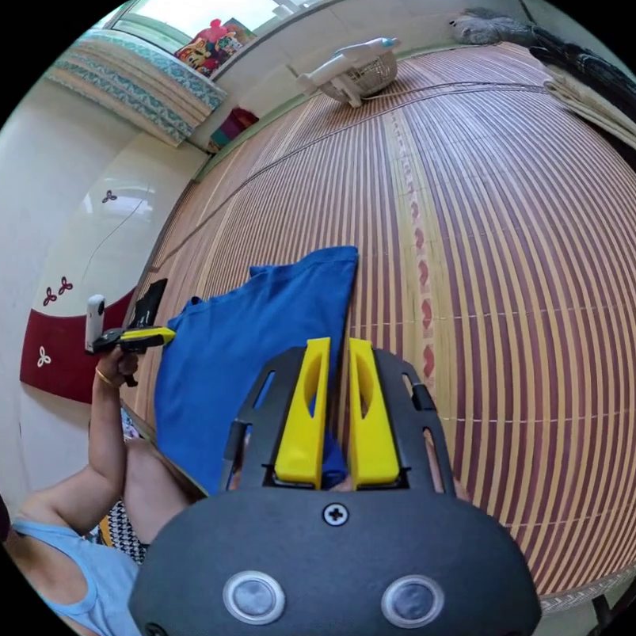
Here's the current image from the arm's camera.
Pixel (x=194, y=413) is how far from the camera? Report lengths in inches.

17.0

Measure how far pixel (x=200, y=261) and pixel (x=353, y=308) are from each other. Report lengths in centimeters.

62.4

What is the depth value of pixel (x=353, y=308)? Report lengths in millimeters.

285

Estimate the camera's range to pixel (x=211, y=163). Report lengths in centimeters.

169.6

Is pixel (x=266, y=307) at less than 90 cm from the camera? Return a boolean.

True

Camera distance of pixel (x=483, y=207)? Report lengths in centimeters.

21.0

